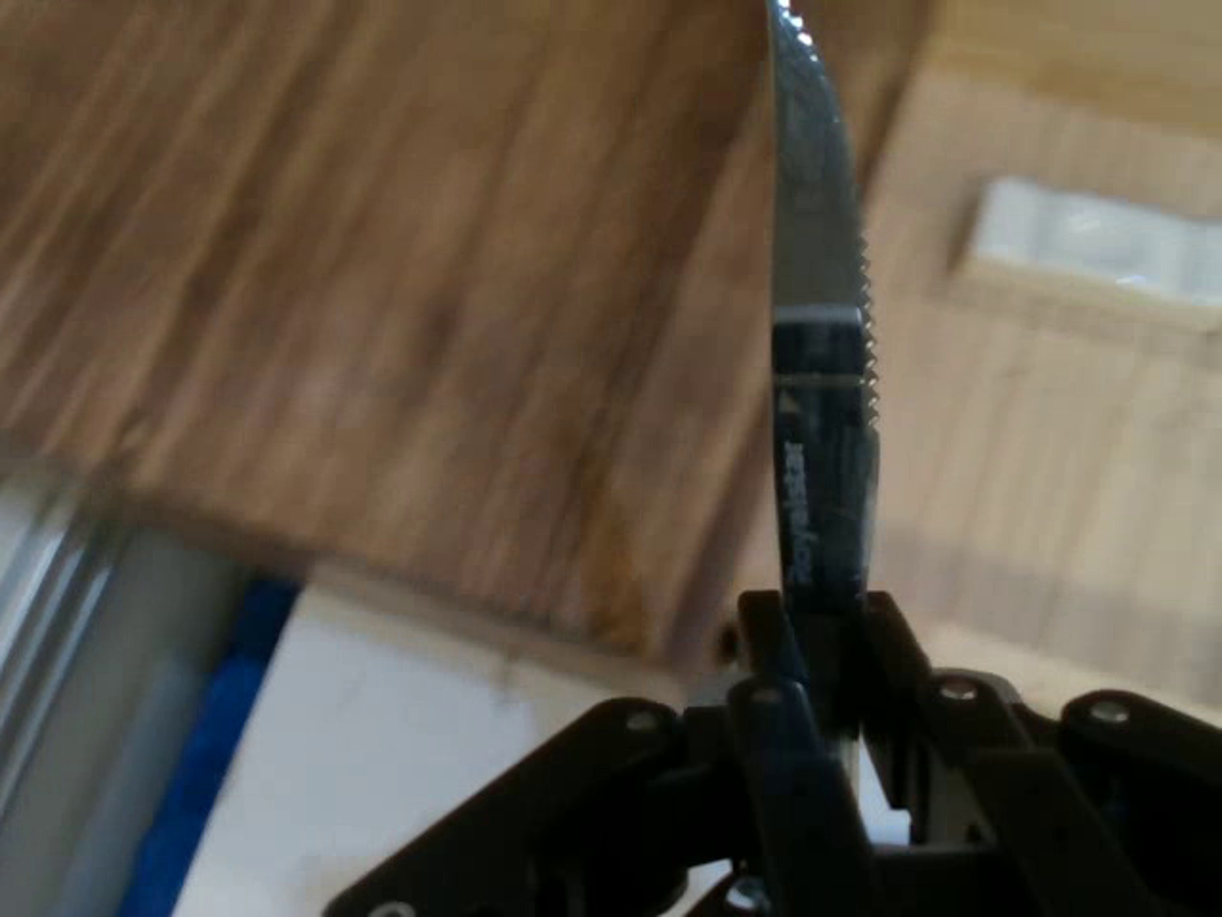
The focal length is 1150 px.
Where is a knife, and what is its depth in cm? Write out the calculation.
Location: (825, 440)
Opposite edges: (772, 309), (869, 306)
Span in pixels = √((869 - 772)² + (309 - 306)²) = 97 px
Real span ≈ 1.4 cm
Depth = focal length × real span / span in pixels = 1150 × 1.4 / 97 = 16.6 cm
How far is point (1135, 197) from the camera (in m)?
0.51
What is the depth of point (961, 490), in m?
0.48
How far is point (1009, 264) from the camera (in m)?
0.48
